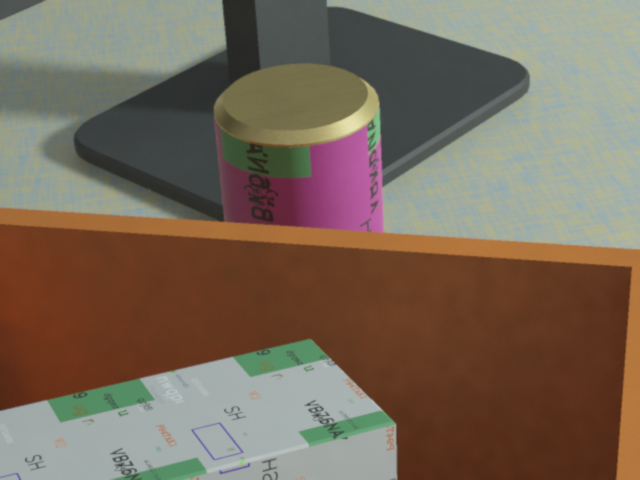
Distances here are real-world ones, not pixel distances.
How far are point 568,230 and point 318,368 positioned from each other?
30.1 cm

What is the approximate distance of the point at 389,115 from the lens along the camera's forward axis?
2.752ft

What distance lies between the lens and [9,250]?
557mm

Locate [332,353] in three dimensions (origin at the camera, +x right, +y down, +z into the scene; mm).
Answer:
(4, 40, 552)

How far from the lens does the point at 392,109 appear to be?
844mm

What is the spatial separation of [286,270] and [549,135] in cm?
33.0

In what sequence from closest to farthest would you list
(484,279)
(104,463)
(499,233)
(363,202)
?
1. (104,463)
2. (484,279)
3. (363,202)
4. (499,233)

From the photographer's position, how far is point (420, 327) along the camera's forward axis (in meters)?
0.538

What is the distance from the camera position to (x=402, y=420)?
56.2 cm

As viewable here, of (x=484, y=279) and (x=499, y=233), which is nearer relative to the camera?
(x=484, y=279)

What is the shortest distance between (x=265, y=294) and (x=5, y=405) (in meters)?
0.124

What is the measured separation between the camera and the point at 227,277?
21.39 inches

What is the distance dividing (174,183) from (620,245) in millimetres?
225

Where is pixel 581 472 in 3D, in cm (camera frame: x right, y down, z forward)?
(9.4, 8.3, 55.8)

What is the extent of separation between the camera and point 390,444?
1.474ft

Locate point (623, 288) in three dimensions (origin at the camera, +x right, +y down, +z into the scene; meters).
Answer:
(0.100, 0.016, 0.512)

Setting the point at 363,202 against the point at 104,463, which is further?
the point at 363,202

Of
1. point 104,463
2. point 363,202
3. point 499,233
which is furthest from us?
point 499,233

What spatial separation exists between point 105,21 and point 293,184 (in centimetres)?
42.2

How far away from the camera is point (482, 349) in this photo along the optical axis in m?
0.537

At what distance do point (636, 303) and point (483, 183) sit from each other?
12.10 inches

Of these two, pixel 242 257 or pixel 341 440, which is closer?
pixel 341 440

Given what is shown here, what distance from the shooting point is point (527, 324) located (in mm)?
528
